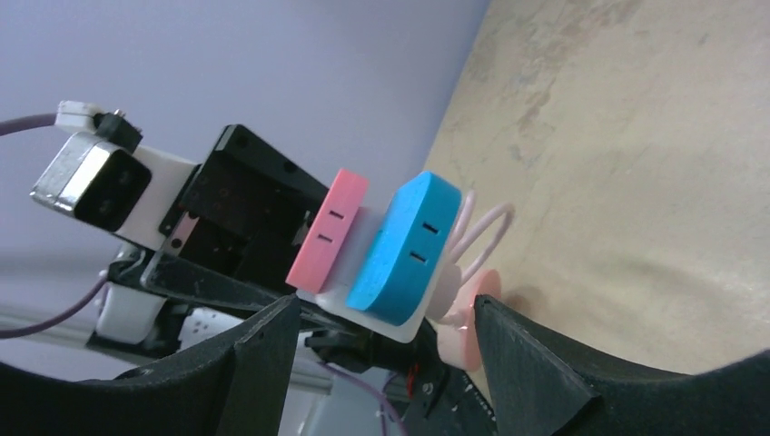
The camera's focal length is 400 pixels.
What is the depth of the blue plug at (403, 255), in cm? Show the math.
Real size ≈ 6.1 cm
Endpoints: (375, 317), (439, 177)
Size in pixels = √((439 - 375)² + (317 - 177)²) = 154 px
Depth = focal length · real size / size in pixels = 400 · 6.1 / 154 = 15.8 cm
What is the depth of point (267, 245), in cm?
25.9
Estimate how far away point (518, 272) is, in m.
0.419
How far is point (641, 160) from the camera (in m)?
0.323
